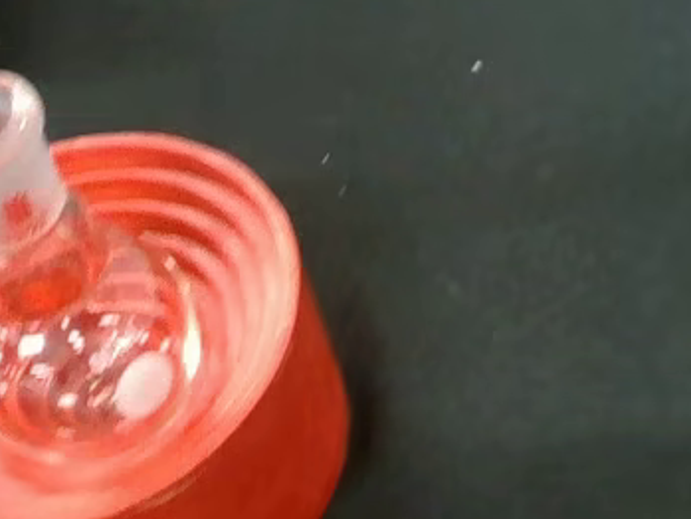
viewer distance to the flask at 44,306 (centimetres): 20.9
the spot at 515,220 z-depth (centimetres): 28.3
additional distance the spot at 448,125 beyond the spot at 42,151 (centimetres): 10.9
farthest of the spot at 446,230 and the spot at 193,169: spot at 446,230
